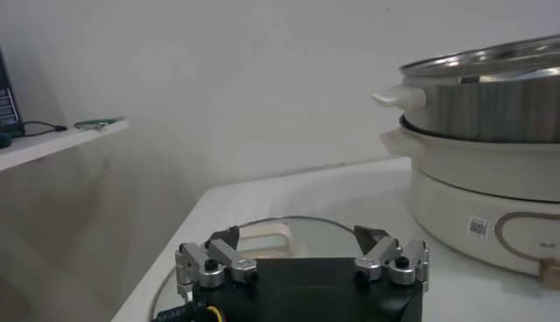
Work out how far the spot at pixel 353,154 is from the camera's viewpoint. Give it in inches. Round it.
It's 27 in away.
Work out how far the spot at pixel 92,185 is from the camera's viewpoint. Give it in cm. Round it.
I'd estimate 75 cm.
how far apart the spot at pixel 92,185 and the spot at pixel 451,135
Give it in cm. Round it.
About 82 cm, straight-line.
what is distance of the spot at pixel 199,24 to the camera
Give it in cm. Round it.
It's about 61 cm away.
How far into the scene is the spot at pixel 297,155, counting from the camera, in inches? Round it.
The depth is 27 in.
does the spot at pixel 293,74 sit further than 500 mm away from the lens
yes
